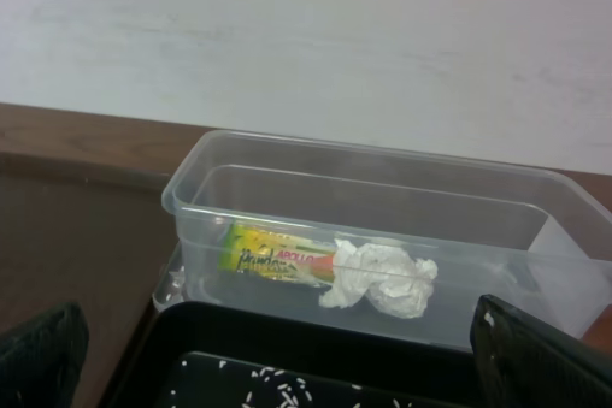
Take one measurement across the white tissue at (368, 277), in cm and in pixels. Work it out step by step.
True span ~ 6.5 cm
Opposite edges: (334, 273), (432, 286)
Apparent span = sqrt((432 - 334)**2 + (286 - 273)**2) = 99 px
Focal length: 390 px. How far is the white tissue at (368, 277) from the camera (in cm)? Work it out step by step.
Distance from the camera = focal length * true span / apparent span = 390 * 6.5 / 99 = 25.6 cm
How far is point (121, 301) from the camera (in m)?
0.302
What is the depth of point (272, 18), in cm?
54.0
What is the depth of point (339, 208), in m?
0.373
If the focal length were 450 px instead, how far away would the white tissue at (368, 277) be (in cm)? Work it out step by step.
Distance from the camera = focal length * true span / apparent span = 450 * 6.5 / 99 = 29.5 cm
